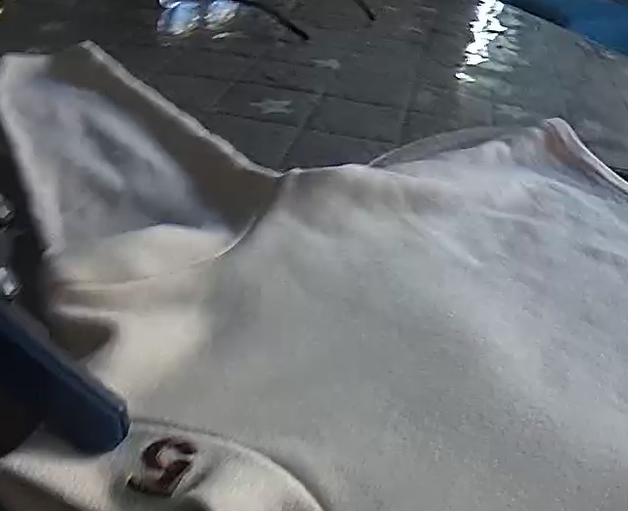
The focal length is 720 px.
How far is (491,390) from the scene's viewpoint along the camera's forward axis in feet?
0.743

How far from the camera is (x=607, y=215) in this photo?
0.354m

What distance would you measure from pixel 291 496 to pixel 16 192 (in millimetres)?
207

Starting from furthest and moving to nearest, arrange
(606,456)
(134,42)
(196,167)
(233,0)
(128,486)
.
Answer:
1. (233,0)
2. (134,42)
3. (196,167)
4. (606,456)
5. (128,486)

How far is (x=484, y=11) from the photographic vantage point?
2.414 feet

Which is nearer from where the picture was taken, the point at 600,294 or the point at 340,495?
the point at 340,495

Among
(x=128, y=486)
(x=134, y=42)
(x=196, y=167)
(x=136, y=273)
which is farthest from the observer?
(x=134, y=42)

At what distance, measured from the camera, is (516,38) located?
65.2 cm

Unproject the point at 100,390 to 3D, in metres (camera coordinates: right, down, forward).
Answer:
(-0.055, 0.033, 0.178)

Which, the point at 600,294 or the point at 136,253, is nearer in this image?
the point at 136,253

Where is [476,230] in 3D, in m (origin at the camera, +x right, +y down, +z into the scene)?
(0.073, -0.012, 0.319)

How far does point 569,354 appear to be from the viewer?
0.821 ft

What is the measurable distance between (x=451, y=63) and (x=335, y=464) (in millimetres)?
418

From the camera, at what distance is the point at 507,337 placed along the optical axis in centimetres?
25.4

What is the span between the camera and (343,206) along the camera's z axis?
29.8 cm

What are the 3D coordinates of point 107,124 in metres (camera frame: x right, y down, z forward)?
(-0.108, -0.070, 0.365)

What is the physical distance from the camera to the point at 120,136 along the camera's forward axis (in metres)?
0.355

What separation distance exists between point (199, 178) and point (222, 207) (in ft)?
0.093

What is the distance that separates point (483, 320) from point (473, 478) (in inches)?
3.12

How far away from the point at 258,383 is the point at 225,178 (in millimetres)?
120

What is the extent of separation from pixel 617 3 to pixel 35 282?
187.7cm

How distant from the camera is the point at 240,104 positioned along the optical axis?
41.4cm
